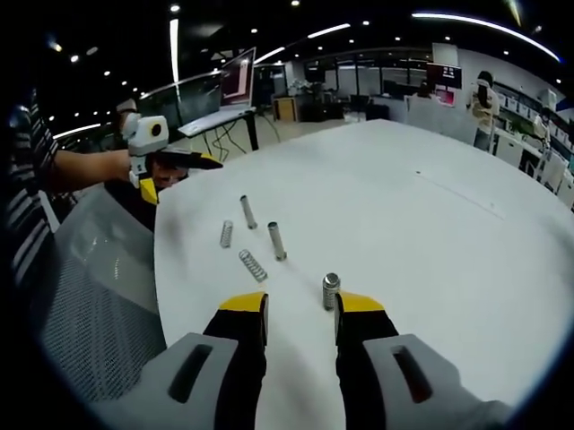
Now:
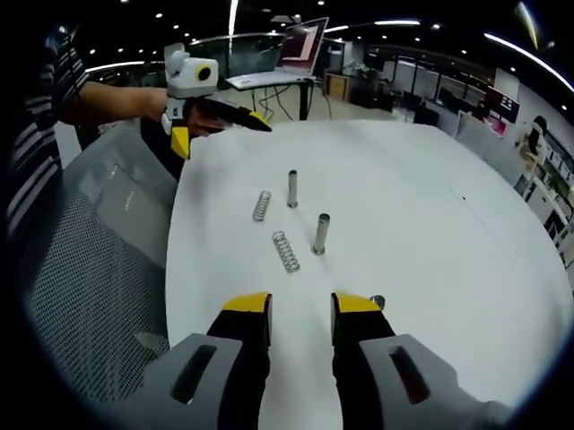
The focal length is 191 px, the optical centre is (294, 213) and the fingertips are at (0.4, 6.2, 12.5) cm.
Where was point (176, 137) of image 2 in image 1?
[144, 188]
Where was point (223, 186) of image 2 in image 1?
[194, 228]
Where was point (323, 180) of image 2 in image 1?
[277, 198]
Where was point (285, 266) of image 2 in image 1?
[255, 277]
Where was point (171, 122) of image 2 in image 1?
[138, 176]
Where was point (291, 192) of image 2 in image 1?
[247, 215]
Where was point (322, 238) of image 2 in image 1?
[279, 245]
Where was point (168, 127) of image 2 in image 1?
[136, 181]
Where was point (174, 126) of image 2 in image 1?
[141, 179]
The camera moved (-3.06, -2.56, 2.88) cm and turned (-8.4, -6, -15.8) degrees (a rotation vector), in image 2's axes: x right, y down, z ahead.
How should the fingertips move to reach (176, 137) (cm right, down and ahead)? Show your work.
In image 1: (144, 188)
Lens distortion: too large to triangulate
Depth by eye ≈ 17.5 cm
Right of the camera ≈ -13.5 cm
Down from the camera ≈ -8.7 cm
From the fingertips = (right, down, depth) - fingertips = (-13.5, -8.7, 17.5) - (0.4, 6.2, 12.5) = (-13.9, -14.9, 5.0) cm
Between the fingers? no
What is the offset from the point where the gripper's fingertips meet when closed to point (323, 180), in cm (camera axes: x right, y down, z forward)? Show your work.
In image 1: (277, 198)
Lens distortion: small
Corrected for the turn = (277, 198) rotated by (8.4, 6, 15.8) degrees = (305, 168)
Disparity in x = 305 - 323 = -18 px
Pixels from centre = 305 - 294 = 11 px
Depth = (focal length × move right - pixels from centre × move ahead) / disparity = (191 × (-3.06) - 11 × 2.88) / (-18) = (-584.46 - 31.68) / (-18) = -616.14 / (-18) = 34.2 cm
Right of the camera = (x - centre x) × depth / focal length = (323 - 294) × 34.2 / 191 = 5.2 cm
Down from the camera = (y - centre y) × depth / focal length = (180 - 213) × 34.2 / 191 = -5.9 cm
From the fingertips = (right, down, depth) - fingertips = (5.2, -5.9, 34.2) - (0.4, 6.2, 12.5) = (4.8, -12.1, 21.7) cm
Between the fingers? no
